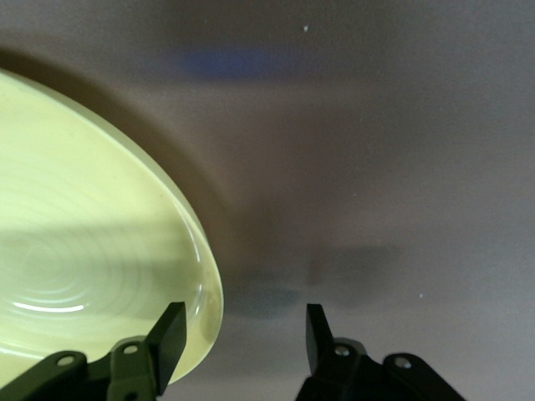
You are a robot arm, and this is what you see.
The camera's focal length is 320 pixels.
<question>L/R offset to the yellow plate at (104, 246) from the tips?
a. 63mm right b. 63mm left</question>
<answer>b</answer>
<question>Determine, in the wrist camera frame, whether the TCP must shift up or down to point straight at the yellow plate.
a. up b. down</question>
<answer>a</answer>
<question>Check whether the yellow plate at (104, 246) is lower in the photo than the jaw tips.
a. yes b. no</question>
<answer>b</answer>
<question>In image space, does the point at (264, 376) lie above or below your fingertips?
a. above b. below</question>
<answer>b</answer>
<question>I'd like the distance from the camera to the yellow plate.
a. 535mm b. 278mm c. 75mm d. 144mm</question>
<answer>d</answer>
